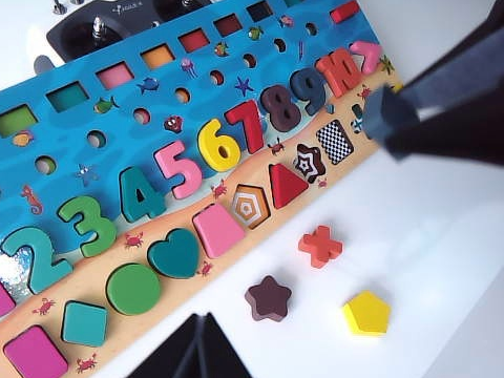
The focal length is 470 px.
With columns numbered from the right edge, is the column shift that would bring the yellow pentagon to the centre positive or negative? Positive
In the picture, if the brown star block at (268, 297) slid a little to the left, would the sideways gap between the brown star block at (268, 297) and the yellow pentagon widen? Yes
